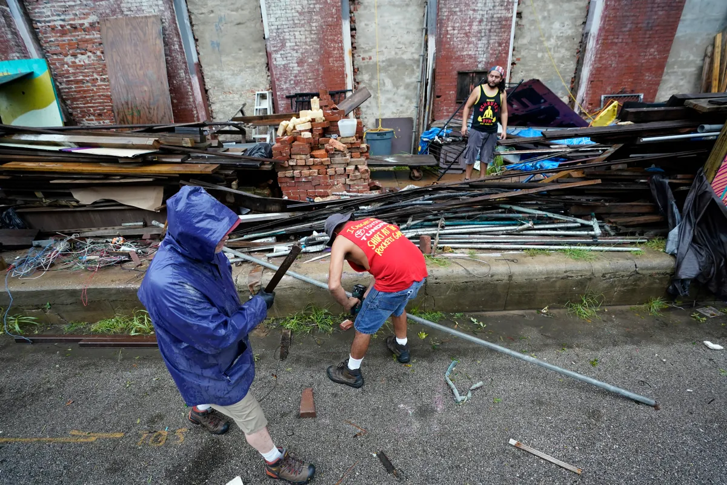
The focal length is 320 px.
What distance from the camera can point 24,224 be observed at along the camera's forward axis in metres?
4.93

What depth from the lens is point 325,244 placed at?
4.20 metres

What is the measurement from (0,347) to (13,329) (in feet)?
0.79

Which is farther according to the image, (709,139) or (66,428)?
(709,139)

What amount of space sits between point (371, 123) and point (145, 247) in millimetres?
7205

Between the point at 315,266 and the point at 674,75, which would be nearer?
the point at 315,266

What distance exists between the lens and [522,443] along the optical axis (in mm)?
2455

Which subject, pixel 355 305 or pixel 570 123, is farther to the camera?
pixel 570 123

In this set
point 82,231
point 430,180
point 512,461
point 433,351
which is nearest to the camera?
point 512,461

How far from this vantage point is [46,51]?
8273 mm

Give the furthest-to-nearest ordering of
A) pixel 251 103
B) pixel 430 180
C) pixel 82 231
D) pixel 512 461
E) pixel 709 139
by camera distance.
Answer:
1. pixel 251 103
2. pixel 430 180
3. pixel 82 231
4. pixel 709 139
5. pixel 512 461

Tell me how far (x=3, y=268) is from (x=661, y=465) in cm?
723

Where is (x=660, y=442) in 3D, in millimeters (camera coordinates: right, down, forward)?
(2256, 1518, 2420)

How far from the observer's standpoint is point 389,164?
24.2 feet

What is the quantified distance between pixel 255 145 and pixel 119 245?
2879 millimetres

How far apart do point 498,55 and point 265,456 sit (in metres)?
10.2

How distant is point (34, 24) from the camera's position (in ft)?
26.4

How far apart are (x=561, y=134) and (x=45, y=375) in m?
6.72

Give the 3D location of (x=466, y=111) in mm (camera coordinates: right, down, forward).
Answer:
(1944, -2457, 5988)

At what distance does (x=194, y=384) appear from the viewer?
190 centimetres

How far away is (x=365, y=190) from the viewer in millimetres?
5723

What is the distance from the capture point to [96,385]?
124 inches

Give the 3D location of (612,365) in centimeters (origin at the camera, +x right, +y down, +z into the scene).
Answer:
(245, 120, 312)
